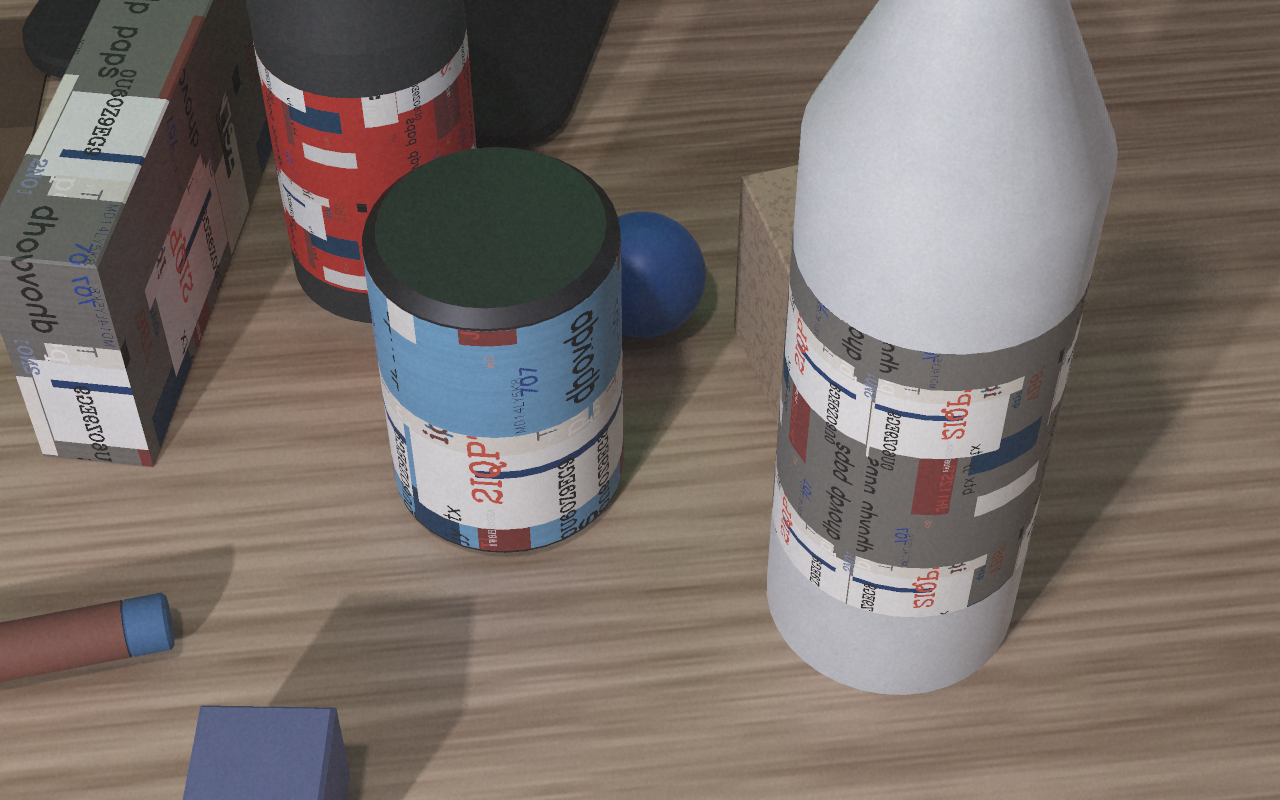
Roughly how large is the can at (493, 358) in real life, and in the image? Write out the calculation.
Physical size ≈ 12.6 cm
Opposite edges: (489, 147), (497, 551)
Size in pixels = sqrt((497 - 489)^2 + (551 - 147)^2) = 404 px
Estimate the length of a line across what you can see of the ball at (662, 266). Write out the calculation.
Physical size ≈ 3.9 cm
Opposite edges: (661, 214), (665, 332)
Size in pixels = sqrt((665 - 661)^2 + (332 - 214)^2) = 118 px
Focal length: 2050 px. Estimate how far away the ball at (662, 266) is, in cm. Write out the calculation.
Distance from the camera = focal length * physical size / size in pixels = 2050 * 3.9 / 118 = 67.8 cm
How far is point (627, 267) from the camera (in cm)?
67.5
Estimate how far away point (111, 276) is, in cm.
61.1
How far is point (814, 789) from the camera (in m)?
0.589
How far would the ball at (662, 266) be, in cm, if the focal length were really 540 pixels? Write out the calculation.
Distance from the camera = focal length * physical size / size in pixels = 540 * 3.9 / 118 = 17.8 cm
